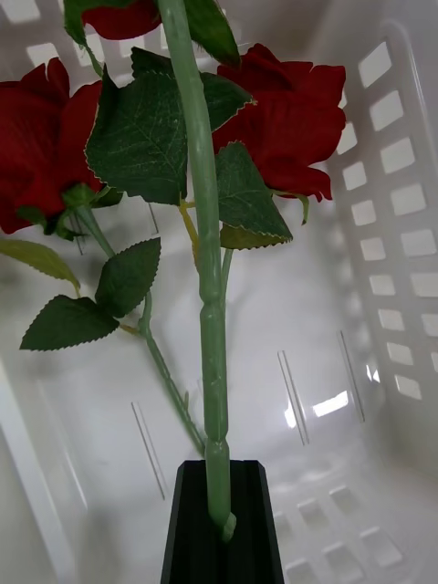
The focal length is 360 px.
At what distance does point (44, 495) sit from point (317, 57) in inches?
12.56

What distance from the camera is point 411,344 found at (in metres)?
0.231

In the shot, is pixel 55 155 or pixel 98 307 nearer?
pixel 55 155

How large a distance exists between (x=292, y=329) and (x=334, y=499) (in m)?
0.123

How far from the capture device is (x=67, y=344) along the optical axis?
0.186 metres

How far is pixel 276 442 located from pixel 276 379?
45 mm

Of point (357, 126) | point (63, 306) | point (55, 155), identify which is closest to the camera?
point (55, 155)

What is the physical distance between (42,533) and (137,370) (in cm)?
10.5

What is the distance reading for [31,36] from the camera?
0.620ft

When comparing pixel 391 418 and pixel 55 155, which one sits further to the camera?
pixel 391 418

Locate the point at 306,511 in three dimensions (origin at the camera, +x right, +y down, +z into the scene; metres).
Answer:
(0.063, 0.151, 0.246)

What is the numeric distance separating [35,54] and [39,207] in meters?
0.097

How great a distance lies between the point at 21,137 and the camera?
155mm

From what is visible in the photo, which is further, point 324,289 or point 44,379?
point 324,289

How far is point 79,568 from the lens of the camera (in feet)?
0.684

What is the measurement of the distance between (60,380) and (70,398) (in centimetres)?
1.3

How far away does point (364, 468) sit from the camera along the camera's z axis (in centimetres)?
25.8

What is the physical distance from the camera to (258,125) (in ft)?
0.666

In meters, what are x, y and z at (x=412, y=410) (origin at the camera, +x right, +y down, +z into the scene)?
(0.136, 0.080, 0.244)

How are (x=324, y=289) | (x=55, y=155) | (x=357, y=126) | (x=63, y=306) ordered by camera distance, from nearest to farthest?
(x=55, y=155) < (x=63, y=306) < (x=357, y=126) < (x=324, y=289)

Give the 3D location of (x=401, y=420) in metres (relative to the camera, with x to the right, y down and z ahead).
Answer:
(0.133, 0.090, 0.253)

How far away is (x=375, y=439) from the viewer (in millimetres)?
260

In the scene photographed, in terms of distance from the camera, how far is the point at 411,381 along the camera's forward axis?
0.239 meters
